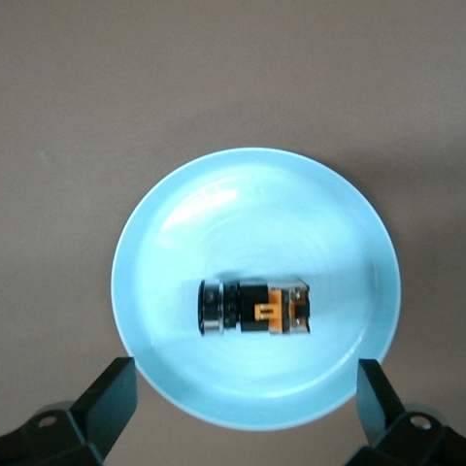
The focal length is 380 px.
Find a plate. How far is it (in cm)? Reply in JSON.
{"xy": [247, 194], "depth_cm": 24.4}
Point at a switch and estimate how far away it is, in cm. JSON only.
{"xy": [253, 307], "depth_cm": 22.3}
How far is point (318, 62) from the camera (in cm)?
23.9
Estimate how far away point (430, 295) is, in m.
0.25
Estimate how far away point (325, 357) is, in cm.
25.8
